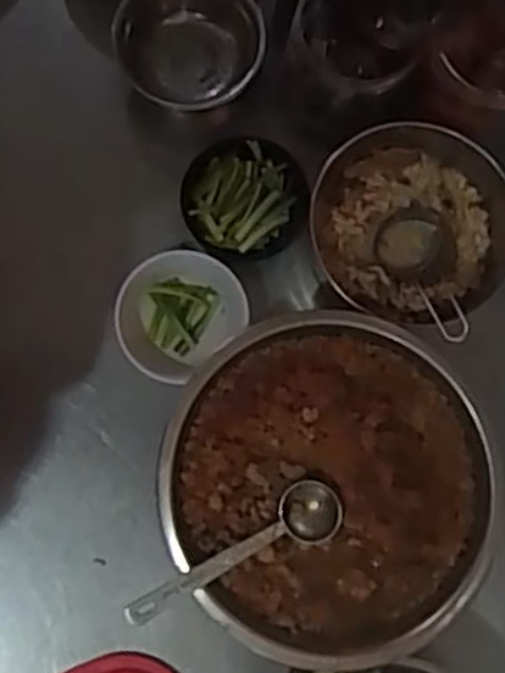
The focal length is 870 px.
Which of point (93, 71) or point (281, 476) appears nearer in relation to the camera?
point (281, 476)

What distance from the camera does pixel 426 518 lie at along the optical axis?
22.13 inches

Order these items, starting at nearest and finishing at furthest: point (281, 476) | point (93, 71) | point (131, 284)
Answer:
point (281, 476), point (131, 284), point (93, 71)

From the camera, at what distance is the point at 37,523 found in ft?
2.091

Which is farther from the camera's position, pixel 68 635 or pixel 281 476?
pixel 68 635

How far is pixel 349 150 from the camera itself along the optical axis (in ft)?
2.053

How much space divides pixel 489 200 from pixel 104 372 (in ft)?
1.027

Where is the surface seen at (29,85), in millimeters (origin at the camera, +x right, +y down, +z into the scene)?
(-187, -210, 701)

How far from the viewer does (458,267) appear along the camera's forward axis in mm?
637

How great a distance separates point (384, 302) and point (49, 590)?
12.45 inches

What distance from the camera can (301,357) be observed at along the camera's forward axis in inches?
22.69

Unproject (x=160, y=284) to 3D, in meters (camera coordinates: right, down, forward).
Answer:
(-0.068, -0.039, 0.638)

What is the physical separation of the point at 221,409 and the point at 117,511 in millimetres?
135

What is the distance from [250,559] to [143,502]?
12.0 cm

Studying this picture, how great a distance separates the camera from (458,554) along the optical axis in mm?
575

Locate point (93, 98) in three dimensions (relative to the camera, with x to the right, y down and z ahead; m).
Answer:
(-0.133, -0.199, 0.703)

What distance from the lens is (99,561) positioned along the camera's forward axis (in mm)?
638

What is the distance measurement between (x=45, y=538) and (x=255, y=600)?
0.168m

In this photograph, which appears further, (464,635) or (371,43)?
(464,635)

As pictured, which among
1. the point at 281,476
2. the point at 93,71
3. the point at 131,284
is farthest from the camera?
the point at 93,71

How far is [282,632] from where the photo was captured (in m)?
0.562

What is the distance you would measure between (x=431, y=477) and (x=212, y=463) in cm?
14.0

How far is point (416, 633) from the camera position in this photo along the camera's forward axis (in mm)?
563
